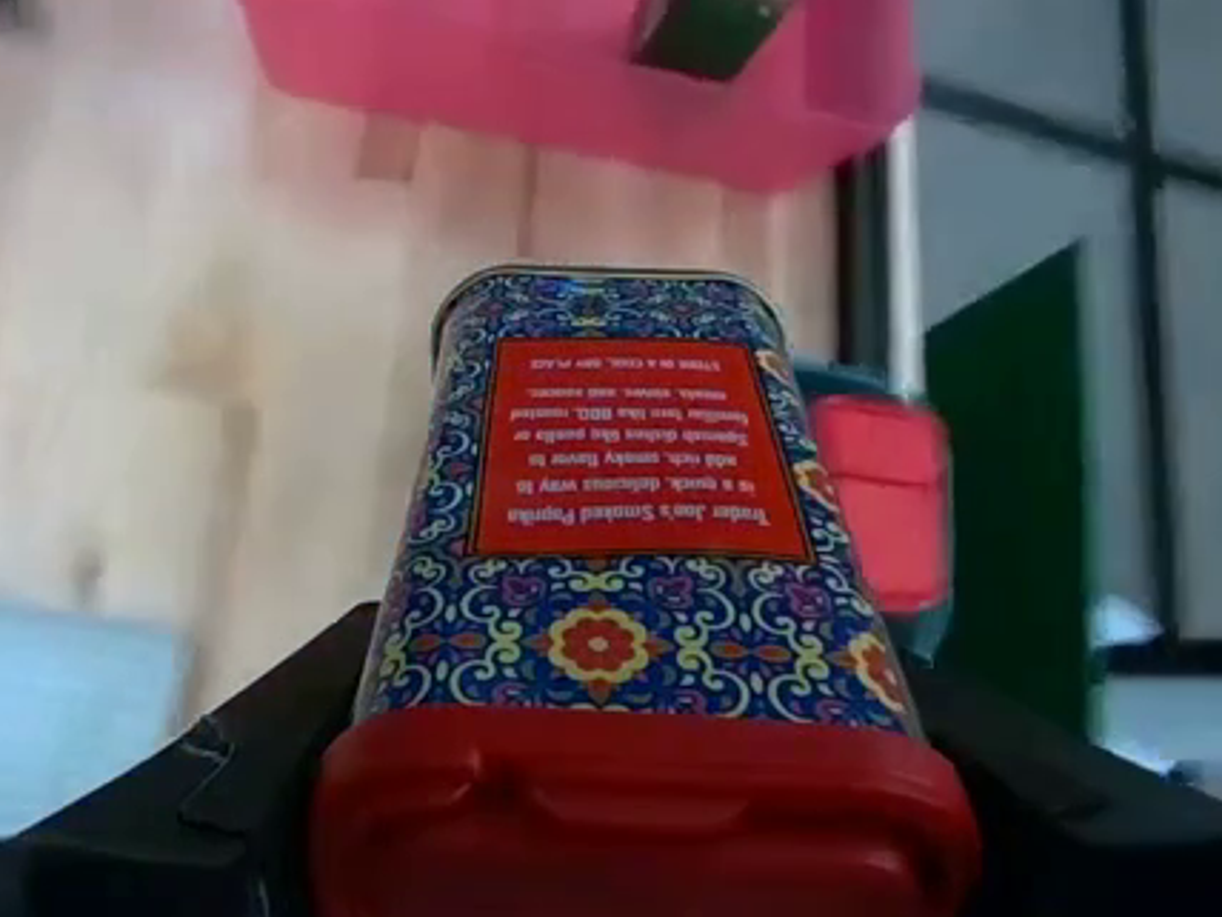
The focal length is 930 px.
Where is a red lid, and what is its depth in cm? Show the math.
Pixel: (618, 864)
Edge pixels: (312, 858), (975, 858)
Apparent size = 975 - 312 = 663 px
Real size: about 4.4 cm
Distance = focal length * real size / apparent size = 930 * 4.4 / 663 = 6.2 cm
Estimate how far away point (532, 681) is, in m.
0.066
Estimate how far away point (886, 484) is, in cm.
29.3
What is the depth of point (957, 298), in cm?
148.4
